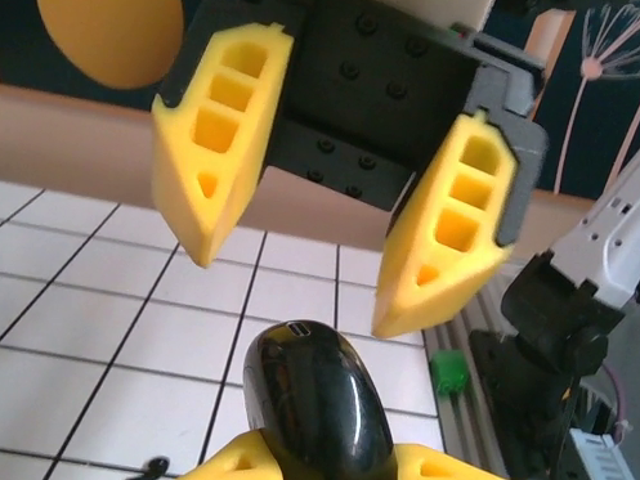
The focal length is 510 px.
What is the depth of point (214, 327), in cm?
51.5
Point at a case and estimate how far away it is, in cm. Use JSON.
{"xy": [318, 453], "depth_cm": 7.6}
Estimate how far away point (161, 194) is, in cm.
13.4
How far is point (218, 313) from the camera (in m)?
0.533
